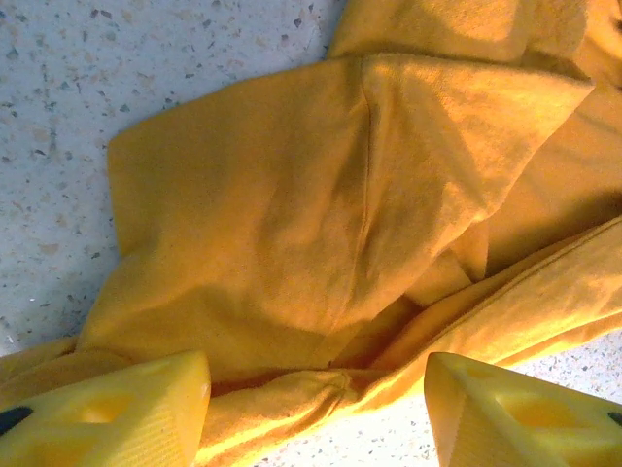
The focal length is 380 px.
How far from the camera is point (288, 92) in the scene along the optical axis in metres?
0.129

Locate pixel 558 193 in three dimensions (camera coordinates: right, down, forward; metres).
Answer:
(0.121, -0.019, 0.183)

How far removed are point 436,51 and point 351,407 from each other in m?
0.122

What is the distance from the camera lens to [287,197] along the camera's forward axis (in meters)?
0.135

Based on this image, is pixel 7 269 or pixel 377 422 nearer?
pixel 7 269

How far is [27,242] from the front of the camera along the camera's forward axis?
117mm

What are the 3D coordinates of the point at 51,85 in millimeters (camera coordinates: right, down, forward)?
(-76, -43, 110)

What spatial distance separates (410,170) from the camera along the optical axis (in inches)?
5.33

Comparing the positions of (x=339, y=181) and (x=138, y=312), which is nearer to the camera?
(x=138, y=312)

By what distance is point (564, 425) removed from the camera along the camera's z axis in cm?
6.3

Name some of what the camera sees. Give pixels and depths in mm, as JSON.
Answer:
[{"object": "golden-yellow t-shirt", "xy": [292, 214], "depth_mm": 135}]

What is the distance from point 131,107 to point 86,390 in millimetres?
85

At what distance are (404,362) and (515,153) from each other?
3.59 inches

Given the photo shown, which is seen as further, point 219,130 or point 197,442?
point 219,130

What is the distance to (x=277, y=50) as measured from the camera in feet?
0.419

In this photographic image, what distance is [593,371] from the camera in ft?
0.764

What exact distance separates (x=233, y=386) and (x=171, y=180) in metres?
0.072

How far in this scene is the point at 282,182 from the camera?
134mm
